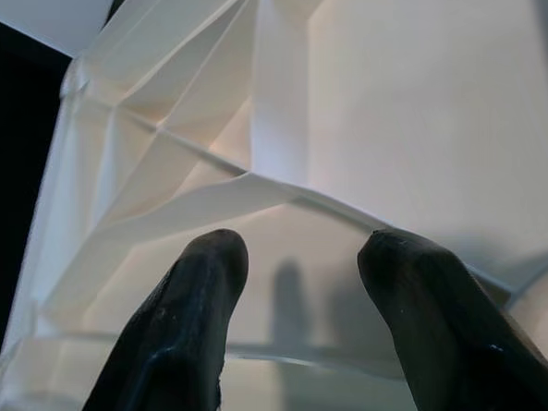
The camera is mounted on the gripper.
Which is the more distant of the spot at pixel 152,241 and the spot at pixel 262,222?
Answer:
the spot at pixel 152,241
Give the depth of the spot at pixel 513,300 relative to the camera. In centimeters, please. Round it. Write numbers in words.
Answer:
nine centimetres
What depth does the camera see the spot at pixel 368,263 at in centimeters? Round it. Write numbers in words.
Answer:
ten centimetres
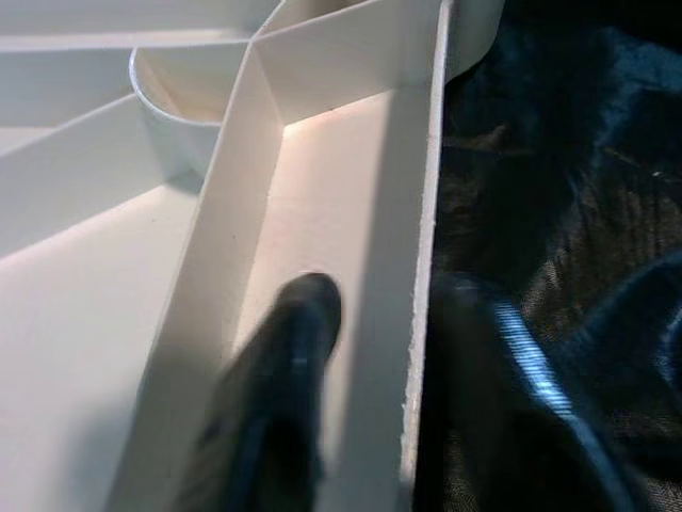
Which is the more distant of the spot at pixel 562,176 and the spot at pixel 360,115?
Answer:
the spot at pixel 360,115
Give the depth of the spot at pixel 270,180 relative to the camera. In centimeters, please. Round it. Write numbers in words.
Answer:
fifteen centimetres
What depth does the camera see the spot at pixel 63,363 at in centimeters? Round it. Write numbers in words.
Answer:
thirteen centimetres
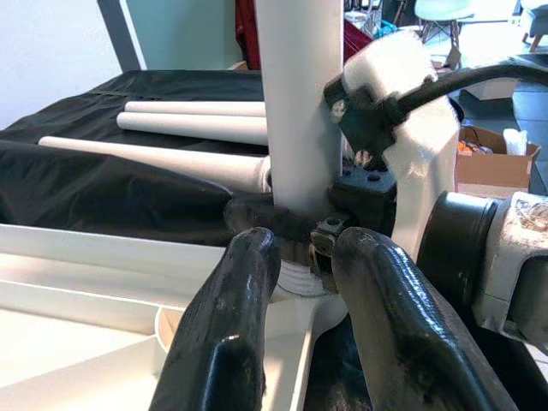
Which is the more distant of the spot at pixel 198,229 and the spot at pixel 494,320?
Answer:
the spot at pixel 198,229
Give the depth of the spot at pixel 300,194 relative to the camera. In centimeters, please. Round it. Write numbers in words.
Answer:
eighteen centimetres
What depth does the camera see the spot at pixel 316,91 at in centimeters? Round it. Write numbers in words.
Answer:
sixteen centimetres
